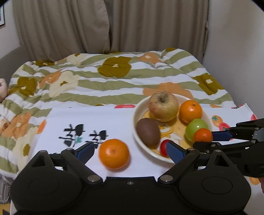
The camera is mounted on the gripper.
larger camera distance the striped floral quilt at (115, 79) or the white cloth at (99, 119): the striped floral quilt
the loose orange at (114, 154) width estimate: 5.7 centimeters
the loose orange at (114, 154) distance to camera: 20.6 centimeters
